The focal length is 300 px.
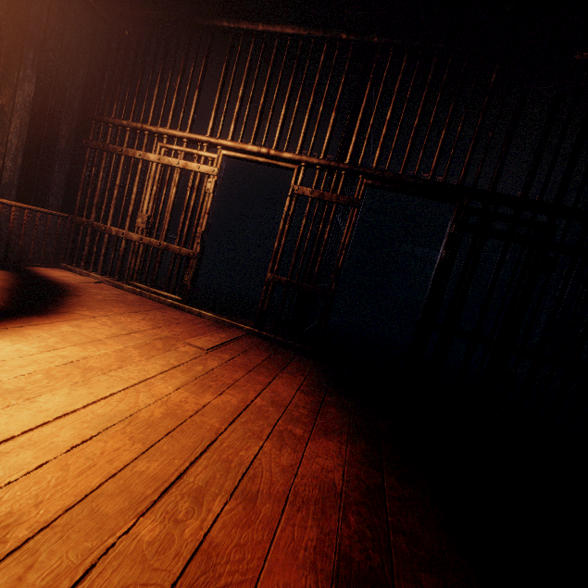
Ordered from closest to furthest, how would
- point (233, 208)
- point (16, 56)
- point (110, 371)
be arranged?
point (110, 371) < point (16, 56) < point (233, 208)

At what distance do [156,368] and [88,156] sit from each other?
4.15 metres

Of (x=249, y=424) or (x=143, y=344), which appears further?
(x=143, y=344)

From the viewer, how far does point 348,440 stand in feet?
6.75

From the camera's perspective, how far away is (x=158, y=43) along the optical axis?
14.1 feet

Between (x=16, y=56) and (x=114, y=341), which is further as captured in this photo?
(x=16, y=56)

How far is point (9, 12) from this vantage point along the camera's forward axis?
11.2ft

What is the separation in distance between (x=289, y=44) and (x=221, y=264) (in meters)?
5.51

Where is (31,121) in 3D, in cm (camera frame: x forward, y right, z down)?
(390, -346, -227)

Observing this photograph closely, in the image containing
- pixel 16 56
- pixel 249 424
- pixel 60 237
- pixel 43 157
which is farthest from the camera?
pixel 60 237

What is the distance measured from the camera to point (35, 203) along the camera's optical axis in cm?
422

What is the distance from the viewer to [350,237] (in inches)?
146

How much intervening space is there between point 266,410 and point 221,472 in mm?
718

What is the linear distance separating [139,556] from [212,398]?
1.13 m

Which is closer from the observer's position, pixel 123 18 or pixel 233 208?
pixel 123 18

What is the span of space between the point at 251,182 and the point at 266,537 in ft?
26.6

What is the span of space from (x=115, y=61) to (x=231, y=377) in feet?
16.8

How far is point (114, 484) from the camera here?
4.03ft

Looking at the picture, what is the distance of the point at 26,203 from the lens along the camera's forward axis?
162 inches

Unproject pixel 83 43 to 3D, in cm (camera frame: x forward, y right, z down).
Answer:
(422, -300, -356)

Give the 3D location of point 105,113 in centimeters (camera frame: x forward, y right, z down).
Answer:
(453, -289, -276)

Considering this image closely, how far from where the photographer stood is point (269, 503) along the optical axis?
1.35 metres

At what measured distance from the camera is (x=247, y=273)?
27.0ft
